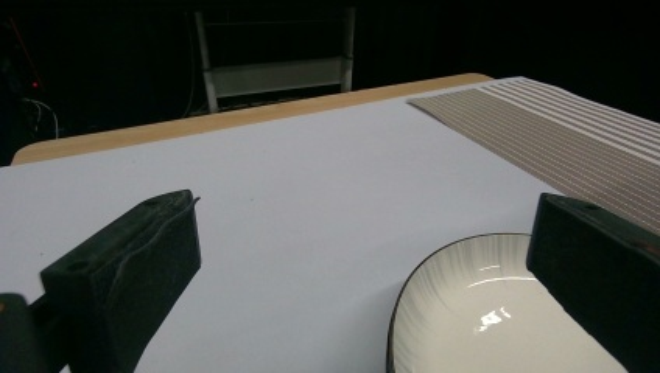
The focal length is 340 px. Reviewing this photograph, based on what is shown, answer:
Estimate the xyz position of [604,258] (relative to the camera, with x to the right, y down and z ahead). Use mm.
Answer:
(55, 14, 67)

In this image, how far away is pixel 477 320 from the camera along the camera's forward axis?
207 millimetres

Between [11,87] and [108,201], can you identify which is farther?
[11,87]

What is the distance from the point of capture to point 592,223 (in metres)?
0.069

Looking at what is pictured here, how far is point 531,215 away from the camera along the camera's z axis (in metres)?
0.308

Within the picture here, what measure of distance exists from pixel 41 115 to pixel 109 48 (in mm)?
443

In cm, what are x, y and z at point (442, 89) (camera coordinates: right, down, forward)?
(18.9, -16.4, 56.7)

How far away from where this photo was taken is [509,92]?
56.3cm

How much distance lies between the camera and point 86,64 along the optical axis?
1382mm

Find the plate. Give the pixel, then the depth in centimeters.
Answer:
(469, 311), 20.9 centimeters

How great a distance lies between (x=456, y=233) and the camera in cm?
28.5

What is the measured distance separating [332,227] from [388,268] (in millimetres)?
60

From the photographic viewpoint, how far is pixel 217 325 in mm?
210

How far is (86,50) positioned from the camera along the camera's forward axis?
1.353m

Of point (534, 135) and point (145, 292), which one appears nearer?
point (145, 292)

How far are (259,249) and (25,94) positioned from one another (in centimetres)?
177.2

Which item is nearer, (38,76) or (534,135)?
(534,135)

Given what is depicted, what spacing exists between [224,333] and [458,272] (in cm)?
15.0
